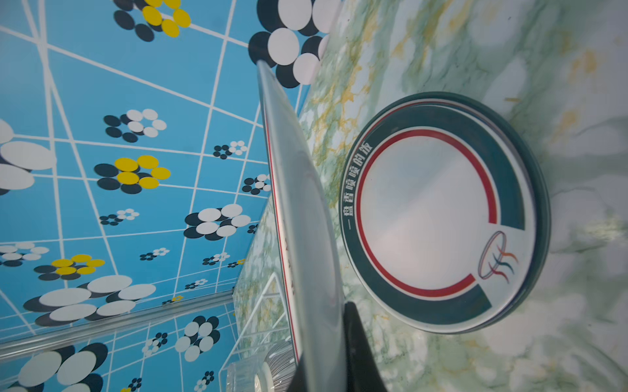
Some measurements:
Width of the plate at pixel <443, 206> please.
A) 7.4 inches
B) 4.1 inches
A)
